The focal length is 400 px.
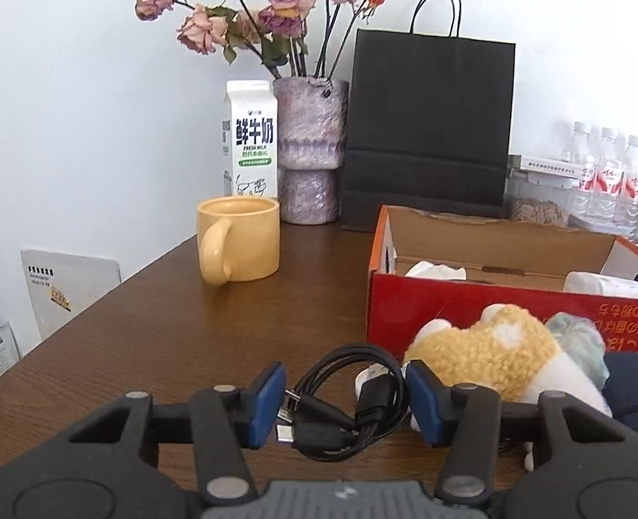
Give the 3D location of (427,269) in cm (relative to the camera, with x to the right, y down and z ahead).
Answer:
(12.6, 1.1, 45.8)

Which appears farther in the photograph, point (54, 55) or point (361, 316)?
point (54, 55)

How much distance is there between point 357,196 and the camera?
0.638 meters

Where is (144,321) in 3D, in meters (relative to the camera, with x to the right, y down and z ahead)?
(-0.165, 0.056, 0.351)

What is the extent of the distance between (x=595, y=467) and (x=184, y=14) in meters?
0.904

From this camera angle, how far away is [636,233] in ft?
2.013

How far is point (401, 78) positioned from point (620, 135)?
44.8cm

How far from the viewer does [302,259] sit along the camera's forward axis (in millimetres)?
516

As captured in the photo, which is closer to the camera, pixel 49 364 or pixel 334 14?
pixel 49 364

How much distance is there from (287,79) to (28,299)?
3.533ft

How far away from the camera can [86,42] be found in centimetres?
74.7

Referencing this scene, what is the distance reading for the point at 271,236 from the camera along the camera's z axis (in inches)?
17.56

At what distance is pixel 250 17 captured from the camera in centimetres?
55.7

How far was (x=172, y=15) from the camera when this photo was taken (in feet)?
2.285

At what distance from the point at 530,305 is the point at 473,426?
221 millimetres

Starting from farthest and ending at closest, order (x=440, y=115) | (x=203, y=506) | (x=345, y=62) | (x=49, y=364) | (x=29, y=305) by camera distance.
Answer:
(x=29, y=305) > (x=345, y=62) > (x=440, y=115) > (x=49, y=364) > (x=203, y=506)

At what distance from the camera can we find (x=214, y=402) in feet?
0.302

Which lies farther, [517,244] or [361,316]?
[517,244]

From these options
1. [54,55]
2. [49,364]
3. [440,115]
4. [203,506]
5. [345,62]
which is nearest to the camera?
[203,506]

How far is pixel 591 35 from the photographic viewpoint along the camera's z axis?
547 mm

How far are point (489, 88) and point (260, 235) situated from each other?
1.342 ft

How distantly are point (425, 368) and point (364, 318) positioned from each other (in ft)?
0.790

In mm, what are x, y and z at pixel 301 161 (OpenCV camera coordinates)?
(-29, -154, 624)
